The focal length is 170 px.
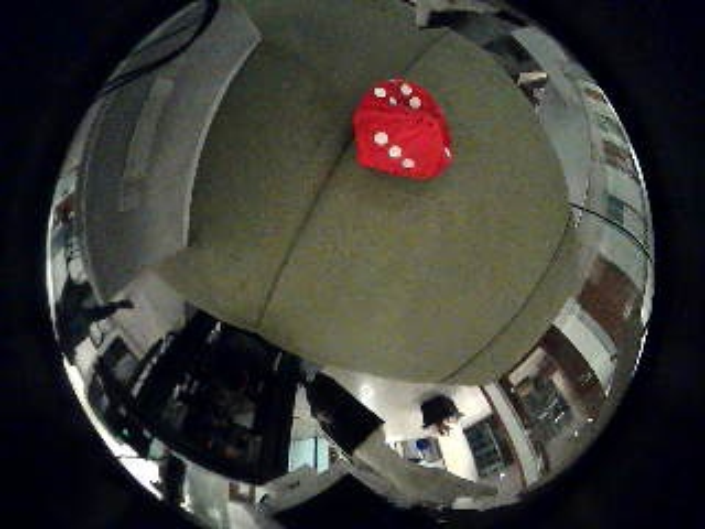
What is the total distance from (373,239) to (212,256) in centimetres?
24.9

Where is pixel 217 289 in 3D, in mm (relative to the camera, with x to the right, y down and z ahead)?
(-230, 52, 244)

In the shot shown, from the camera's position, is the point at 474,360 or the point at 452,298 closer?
the point at 452,298

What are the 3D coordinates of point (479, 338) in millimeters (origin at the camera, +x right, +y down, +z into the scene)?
(336, 199, 329)

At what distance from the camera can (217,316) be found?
0.274 meters

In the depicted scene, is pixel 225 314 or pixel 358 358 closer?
pixel 225 314

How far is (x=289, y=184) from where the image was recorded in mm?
187

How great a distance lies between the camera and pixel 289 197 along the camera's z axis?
0.194 meters

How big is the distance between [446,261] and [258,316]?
1.095 feet

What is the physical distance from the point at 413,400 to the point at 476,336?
1.755 metres

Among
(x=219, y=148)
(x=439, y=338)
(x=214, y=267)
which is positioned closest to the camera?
(x=219, y=148)

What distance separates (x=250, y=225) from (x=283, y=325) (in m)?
0.179

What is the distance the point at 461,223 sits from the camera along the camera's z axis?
8.38 inches

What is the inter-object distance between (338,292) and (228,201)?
20.5 centimetres

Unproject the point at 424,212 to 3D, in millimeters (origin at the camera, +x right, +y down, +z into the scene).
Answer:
(102, -64, 206)

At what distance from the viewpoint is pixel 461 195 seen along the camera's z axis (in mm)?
196

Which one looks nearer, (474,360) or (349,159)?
(349,159)

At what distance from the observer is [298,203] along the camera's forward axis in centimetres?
19.8

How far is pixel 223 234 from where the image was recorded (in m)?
0.207

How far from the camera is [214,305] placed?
0.260m

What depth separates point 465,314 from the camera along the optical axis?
0.939 ft

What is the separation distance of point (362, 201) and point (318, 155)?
78mm

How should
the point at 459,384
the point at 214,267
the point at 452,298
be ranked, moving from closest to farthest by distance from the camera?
1. the point at 214,267
2. the point at 452,298
3. the point at 459,384
